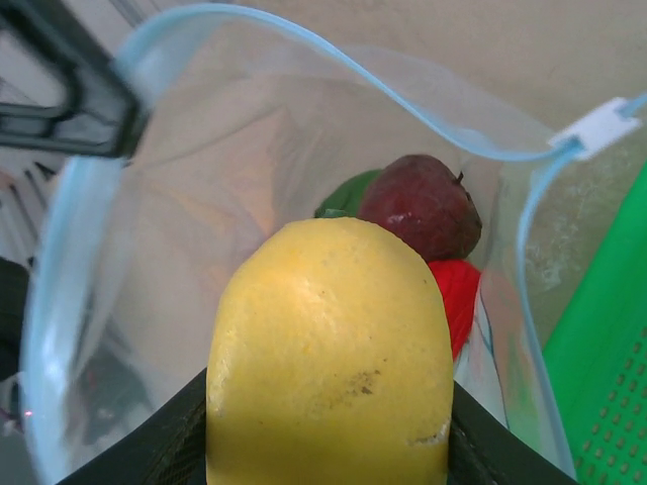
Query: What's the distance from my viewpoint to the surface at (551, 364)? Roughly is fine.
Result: The scene depth at the surface at (551, 364) is 19 cm.
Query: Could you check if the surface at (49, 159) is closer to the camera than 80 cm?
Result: Yes.
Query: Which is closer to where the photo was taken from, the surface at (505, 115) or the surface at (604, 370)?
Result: Of the surface at (505, 115) and the surface at (604, 370), the lower depth value goes to the surface at (604, 370).
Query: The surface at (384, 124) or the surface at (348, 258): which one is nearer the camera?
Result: Between the surface at (384, 124) and the surface at (348, 258), the lens is nearest to the surface at (348, 258).
